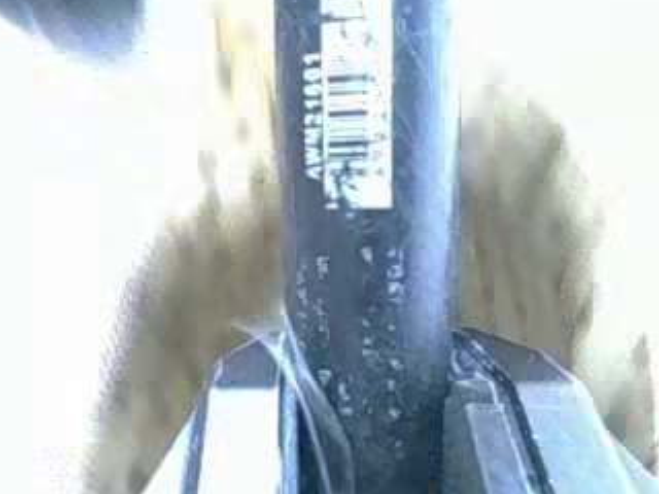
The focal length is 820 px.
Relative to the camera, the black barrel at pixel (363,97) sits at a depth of 75 mm.
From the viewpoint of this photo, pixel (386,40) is 75 mm away.
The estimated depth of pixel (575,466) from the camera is 67 mm.
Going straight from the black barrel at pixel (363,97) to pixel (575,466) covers 37 mm.
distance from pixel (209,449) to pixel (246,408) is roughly 6 mm
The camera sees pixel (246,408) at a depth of 75 mm.
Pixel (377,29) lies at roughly 74 mm from the camera.
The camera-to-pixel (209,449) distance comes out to 70 mm.
